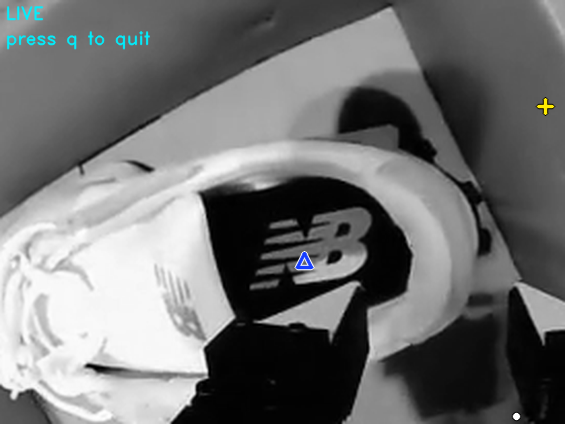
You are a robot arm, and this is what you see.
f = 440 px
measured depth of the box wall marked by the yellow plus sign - 110 mm
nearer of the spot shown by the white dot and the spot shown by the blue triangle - the spot shown by the blue triangle
